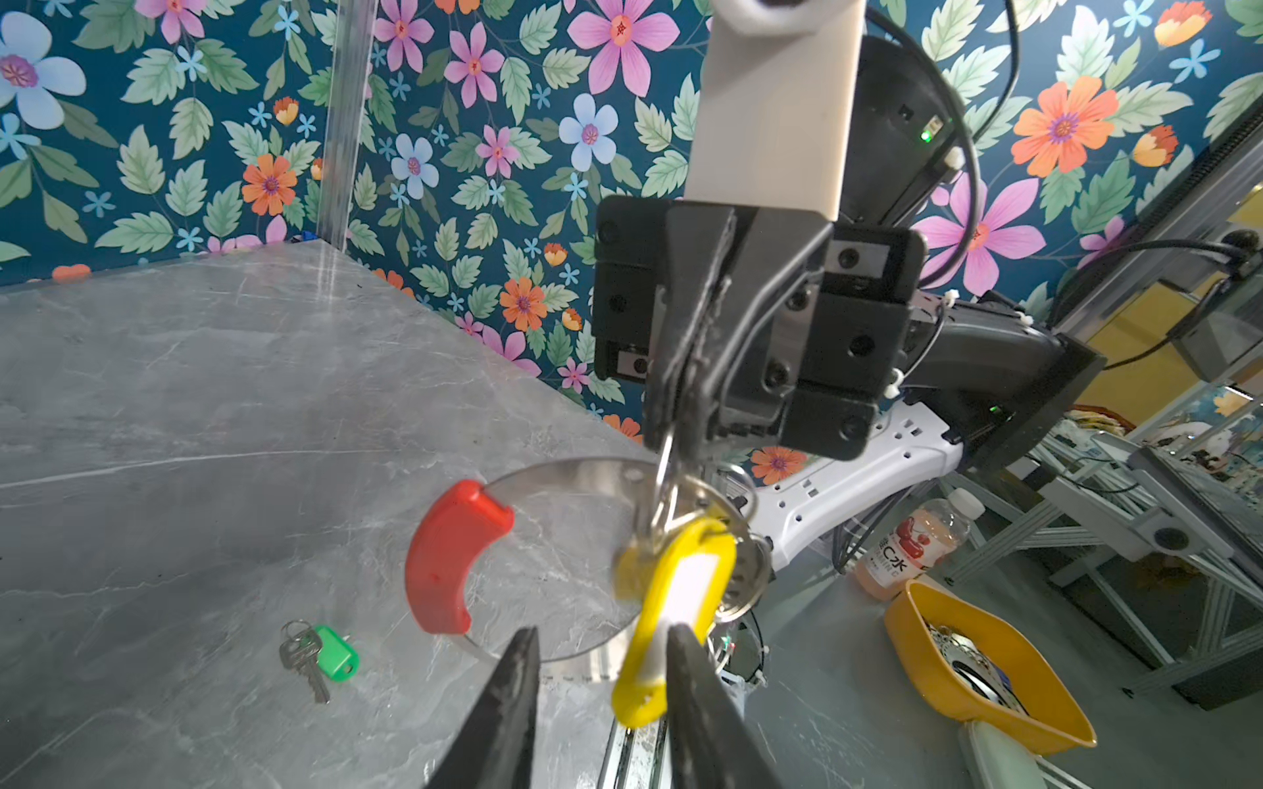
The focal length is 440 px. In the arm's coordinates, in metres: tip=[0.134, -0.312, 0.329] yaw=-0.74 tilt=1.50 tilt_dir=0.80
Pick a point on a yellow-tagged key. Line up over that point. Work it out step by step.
Yellow-tagged key: at (699, 557)
Where the gripper would land: (602, 654)
Offset right in the image ≈ 0.010 m
Offset up in the image ≈ 0.007 m
Image right, in the arm's axes = (cos(yaw), sin(yaw)) = (cos(-0.74), sin(-0.74)) = (0.738, -0.674)
Image up, in the arm's axes = (-sin(yaw), cos(yaw)) = (0.674, 0.738)
Move = offset right × image right + offset up × image up = 0.010 × (0.738, -0.674) + 0.007 × (0.674, 0.738) = (0.012, -0.002) m
Target = tip + move = (0.134, -0.312) + (0.012, -0.002) = (0.146, -0.314) m
Length of the move = √(0.012² + (-0.002)²) = 0.012 m
Lined up already (within 0.02 m)? 0.012 < 0.02, so yes
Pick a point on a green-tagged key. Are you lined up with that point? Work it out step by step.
Green-tagged key: at (339, 659)
Where the gripper would land: (602, 654)
Offset right in the image ≈ -0.083 m
Offset up in the image ≈ 0.140 m
Image right, in the arm's axes = (cos(yaw), sin(yaw)) = (cos(-0.74), sin(-0.74)) = (0.738, -0.674)
Image up, in the arm's axes = (-sin(yaw), cos(yaw)) = (0.674, 0.738)
Move = offset right × image right + offset up × image up = -0.083 × (0.738, -0.674) + 0.140 × (0.674, 0.738) = (0.033, 0.159) m
Target = tip + move = (0.134, -0.312) + (0.033, 0.159) = (0.167, -0.153) m
Length of the move = √(0.033² + 0.159²) = 0.162 m
Lined up (within 0.02 m)? 0.162 ≥ 0.02, so no
